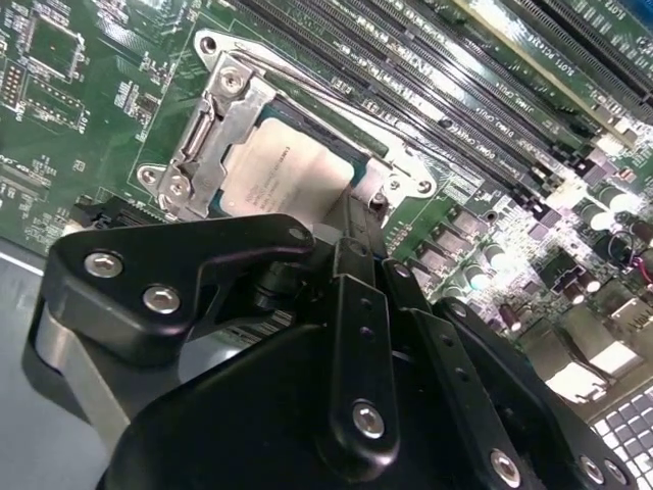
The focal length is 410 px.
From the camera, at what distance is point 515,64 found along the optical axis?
0.454ft

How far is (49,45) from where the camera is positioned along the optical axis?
0.139 m

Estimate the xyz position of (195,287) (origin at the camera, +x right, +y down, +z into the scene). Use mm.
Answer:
(-25, 9, 79)

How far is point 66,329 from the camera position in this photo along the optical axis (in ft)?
0.230

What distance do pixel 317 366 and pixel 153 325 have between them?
3.1 centimetres

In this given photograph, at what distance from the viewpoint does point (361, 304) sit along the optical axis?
94 millimetres

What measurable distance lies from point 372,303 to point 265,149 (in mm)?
78

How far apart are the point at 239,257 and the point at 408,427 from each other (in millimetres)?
51

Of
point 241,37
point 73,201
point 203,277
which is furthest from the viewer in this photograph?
point 73,201

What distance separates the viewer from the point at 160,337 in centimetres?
6.8

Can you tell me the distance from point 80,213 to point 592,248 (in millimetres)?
211

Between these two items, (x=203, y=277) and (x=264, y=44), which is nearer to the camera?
(x=203, y=277)

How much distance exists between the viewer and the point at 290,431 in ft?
0.211

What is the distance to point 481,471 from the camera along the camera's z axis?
0.064 metres

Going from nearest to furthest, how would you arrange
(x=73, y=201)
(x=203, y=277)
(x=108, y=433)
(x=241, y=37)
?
(x=108, y=433) < (x=203, y=277) < (x=241, y=37) < (x=73, y=201)

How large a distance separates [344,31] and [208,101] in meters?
0.053

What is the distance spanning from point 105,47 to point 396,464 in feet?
0.509

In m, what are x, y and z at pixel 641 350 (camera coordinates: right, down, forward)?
(0.136, 0.047, 0.172)

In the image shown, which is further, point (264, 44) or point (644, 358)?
point (644, 358)

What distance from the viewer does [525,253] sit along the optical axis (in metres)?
0.178

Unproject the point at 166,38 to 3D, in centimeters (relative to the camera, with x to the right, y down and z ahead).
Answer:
(-5.4, -7.0, 13.8)

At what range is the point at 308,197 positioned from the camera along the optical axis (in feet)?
0.517

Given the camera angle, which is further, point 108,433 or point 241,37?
point 241,37
